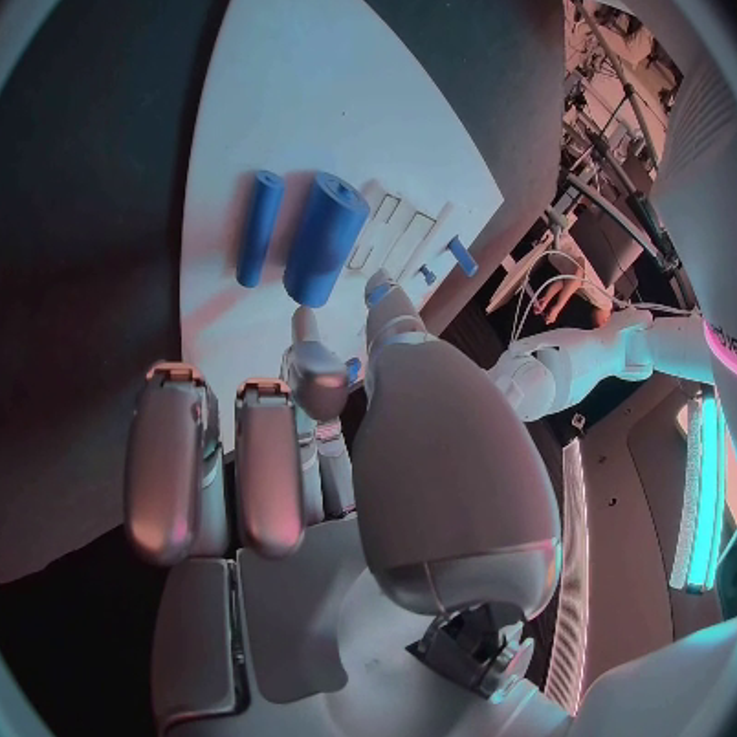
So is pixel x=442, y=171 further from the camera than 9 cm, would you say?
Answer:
yes
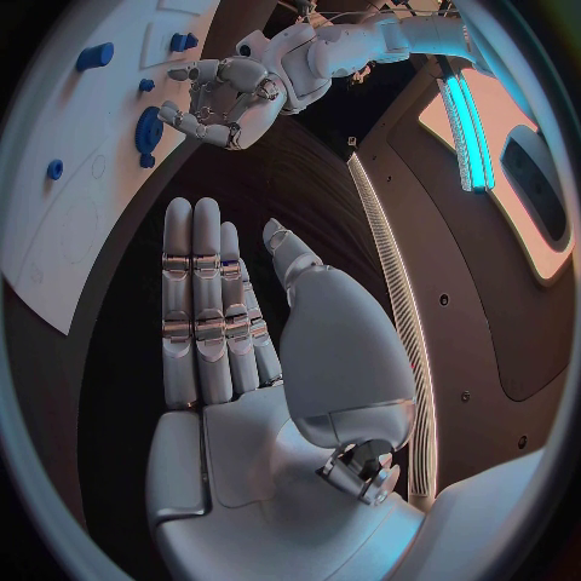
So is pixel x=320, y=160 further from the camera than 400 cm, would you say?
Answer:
no
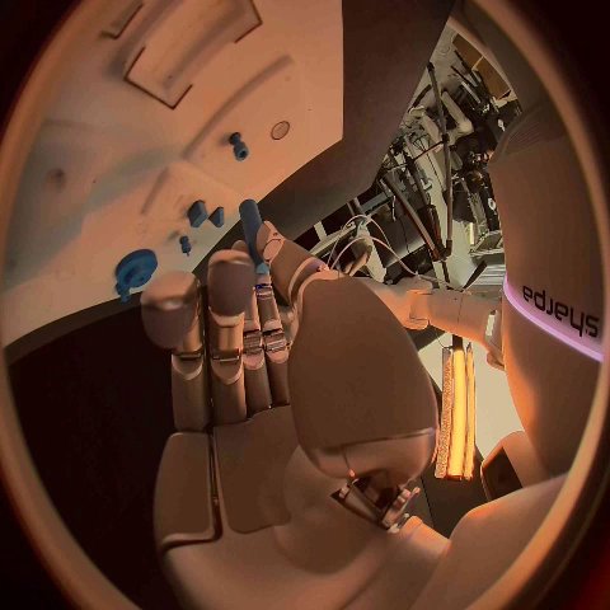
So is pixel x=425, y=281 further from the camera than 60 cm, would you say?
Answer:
no
